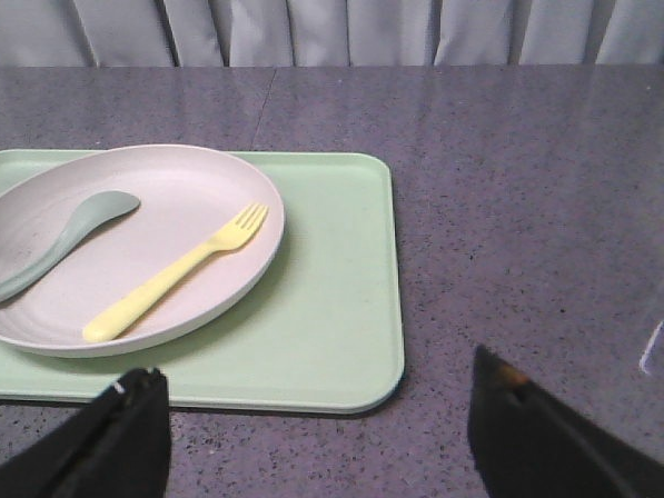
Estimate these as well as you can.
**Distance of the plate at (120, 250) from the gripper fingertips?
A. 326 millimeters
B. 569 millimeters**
A

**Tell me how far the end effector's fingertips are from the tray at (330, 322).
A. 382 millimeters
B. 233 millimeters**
B

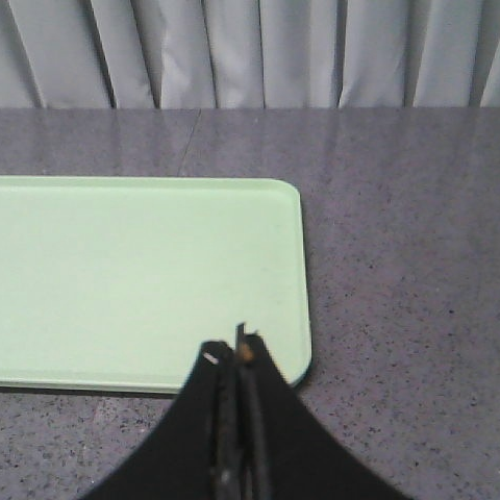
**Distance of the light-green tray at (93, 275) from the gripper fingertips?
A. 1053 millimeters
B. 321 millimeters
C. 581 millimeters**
B

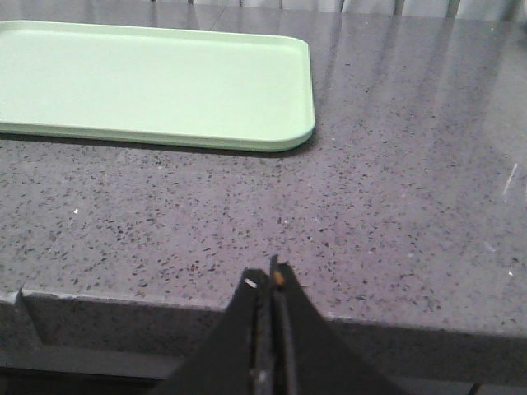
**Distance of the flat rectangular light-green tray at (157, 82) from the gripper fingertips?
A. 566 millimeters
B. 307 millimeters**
B

